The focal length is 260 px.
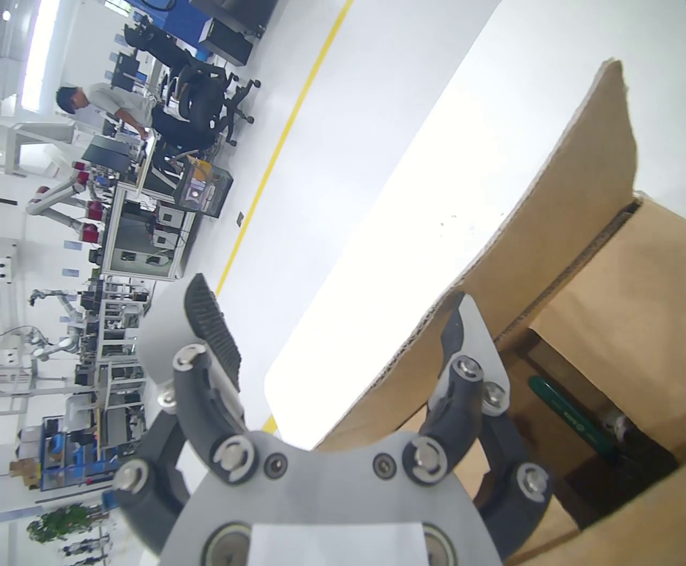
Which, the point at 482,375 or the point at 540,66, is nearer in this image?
the point at 482,375

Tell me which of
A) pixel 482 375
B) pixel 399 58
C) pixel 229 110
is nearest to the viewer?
pixel 482 375

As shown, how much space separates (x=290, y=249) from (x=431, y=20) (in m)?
1.437

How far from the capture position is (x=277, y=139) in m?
2.031

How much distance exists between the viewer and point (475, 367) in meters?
0.084

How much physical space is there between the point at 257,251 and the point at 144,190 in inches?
61.42

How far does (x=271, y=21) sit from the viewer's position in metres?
2.447

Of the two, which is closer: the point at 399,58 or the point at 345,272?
the point at 345,272

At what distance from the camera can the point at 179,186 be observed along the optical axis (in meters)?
2.404

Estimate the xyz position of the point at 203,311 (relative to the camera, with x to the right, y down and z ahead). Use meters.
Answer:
(-0.055, 0.011, 0.106)

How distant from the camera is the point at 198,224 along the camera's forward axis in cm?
306.7

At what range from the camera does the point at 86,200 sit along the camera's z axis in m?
2.998

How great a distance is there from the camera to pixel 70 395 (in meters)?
3.653

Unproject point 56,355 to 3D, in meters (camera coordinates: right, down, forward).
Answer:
(-4.357, 1.092, 3.695)

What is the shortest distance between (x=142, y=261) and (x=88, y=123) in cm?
290.9

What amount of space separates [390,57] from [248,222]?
1.525 m

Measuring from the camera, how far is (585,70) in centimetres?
28.4

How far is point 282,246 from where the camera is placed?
1806 millimetres

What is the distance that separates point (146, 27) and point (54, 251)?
4060 mm

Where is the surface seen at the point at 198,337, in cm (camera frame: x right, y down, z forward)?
(-4.9, 1.9, 9.2)

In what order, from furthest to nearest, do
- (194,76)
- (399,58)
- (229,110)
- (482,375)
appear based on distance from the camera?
(229,110) > (194,76) > (399,58) > (482,375)

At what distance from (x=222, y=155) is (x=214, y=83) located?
0.730 m

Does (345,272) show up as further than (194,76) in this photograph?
No
